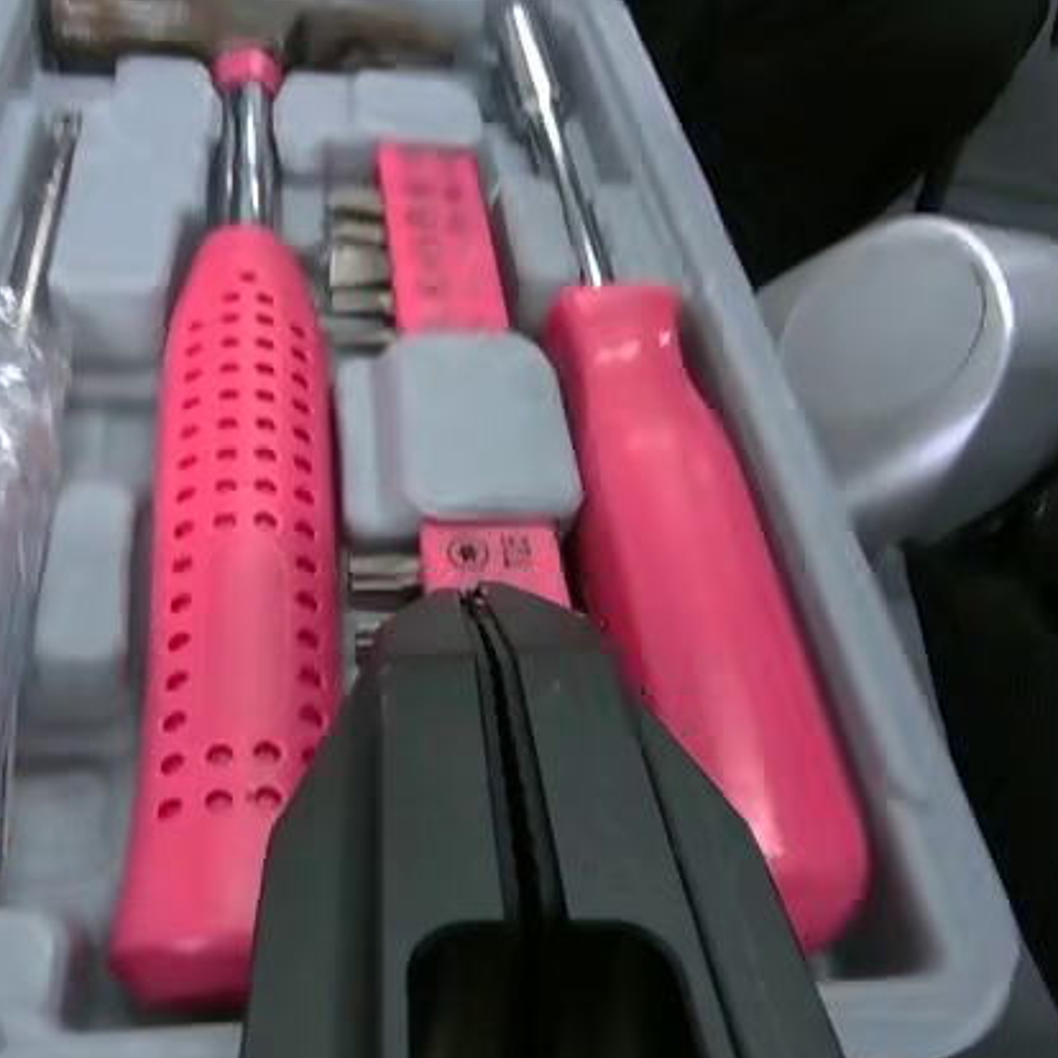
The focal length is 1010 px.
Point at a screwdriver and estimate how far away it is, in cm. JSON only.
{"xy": [678, 571], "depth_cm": 11.5}
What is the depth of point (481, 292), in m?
0.15
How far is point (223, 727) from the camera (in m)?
0.10
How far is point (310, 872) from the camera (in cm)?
6.1
